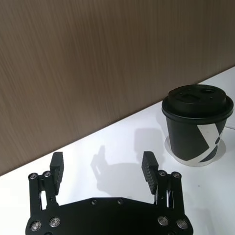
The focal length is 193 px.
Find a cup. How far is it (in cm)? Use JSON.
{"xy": [197, 128], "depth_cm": 23.8}
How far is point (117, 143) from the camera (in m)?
0.355
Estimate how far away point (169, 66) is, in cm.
45.5
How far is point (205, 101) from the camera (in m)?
0.229
